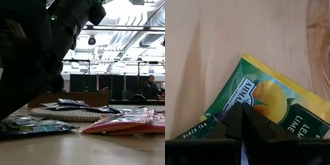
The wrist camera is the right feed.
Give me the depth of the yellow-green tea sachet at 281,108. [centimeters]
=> Somewhere near 9.5 centimeters.
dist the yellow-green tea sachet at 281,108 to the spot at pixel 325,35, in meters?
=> Estimated: 0.055 meters.
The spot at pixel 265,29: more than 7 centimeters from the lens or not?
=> Yes.
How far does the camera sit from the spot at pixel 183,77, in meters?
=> Somewhere near 0.109 meters.
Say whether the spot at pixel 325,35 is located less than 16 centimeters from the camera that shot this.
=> Yes.
